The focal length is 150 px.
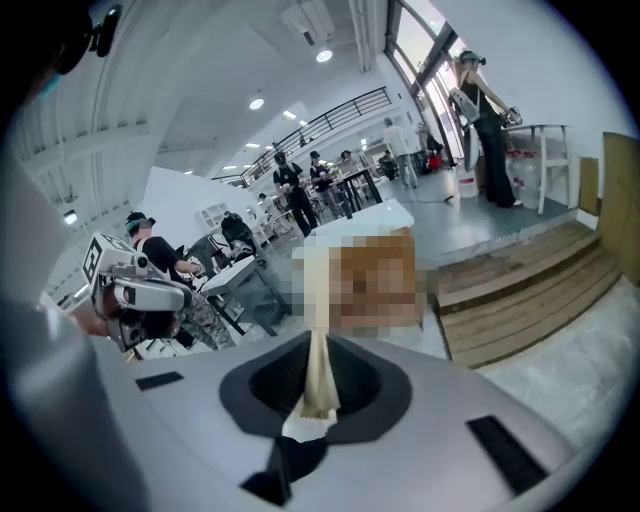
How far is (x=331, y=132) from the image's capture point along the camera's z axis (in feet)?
15.317

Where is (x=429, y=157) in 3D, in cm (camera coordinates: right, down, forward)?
(309.8, -281.7, 332.2)

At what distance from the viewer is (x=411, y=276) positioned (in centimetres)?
63.3

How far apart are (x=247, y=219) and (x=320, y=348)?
5360 mm

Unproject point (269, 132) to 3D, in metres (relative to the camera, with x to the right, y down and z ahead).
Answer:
(-2.082, -4.905, 4.841)

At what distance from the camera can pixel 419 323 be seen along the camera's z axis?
0.892 m

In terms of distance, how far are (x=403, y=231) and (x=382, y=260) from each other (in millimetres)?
157

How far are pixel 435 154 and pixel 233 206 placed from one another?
627.6cm

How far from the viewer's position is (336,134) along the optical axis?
4.670 meters

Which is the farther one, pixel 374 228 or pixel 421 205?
pixel 421 205

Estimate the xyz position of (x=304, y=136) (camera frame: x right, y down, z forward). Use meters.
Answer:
(-0.670, -4.633, 4.949)

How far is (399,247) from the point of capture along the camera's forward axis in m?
0.584

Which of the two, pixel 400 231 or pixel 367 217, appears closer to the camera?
pixel 400 231

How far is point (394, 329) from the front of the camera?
3.138ft

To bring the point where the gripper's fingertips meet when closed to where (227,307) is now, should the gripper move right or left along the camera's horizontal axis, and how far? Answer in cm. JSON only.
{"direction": "left", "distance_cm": 115.3}

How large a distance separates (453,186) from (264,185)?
589.2 cm

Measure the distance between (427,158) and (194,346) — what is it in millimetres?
7144

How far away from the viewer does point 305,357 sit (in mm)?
98

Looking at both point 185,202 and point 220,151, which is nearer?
point 185,202

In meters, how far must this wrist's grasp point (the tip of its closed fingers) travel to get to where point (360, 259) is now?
0.587

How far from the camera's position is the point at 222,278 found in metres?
1.271

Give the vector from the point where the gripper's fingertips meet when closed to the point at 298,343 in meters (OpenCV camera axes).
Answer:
(-0.009, 0.006, -0.015)

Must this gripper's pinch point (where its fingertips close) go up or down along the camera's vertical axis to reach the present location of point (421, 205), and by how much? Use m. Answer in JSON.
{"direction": "up", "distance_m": 0.768}

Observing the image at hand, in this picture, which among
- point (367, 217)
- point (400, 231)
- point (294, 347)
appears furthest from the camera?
point (367, 217)

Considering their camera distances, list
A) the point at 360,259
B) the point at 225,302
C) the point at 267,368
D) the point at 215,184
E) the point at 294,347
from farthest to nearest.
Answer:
the point at 215,184
the point at 225,302
the point at 360,259
the point at 294,347
the point at 267,368

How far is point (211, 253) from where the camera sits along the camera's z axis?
2364mm

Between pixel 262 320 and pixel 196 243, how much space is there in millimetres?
2111
